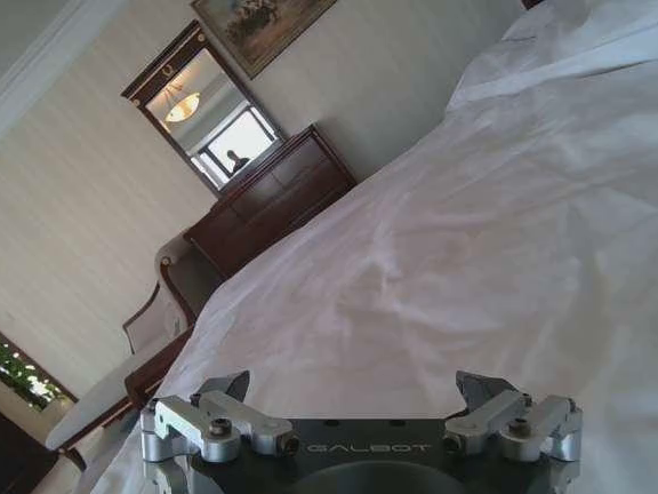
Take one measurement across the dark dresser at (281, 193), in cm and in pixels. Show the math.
Actual span ≈ 112.9 cm
Edges: (204, 254), (334, 153)
Span in pixels = √((334 − 204)² + (254 − 153)²) = 165 px
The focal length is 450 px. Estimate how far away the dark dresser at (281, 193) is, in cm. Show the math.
Depth = focal length × actual span / span in pixels = 450 × 112.9 / 165 = 307.9 cm
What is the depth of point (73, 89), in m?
3.203
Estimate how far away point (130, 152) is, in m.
3.353
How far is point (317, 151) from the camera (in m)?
2.865
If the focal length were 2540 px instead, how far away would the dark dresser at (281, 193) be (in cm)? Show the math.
Depth = focal length × actual span / span in pixels = 2540 × 112.9 / 165 = 1738.0 cm
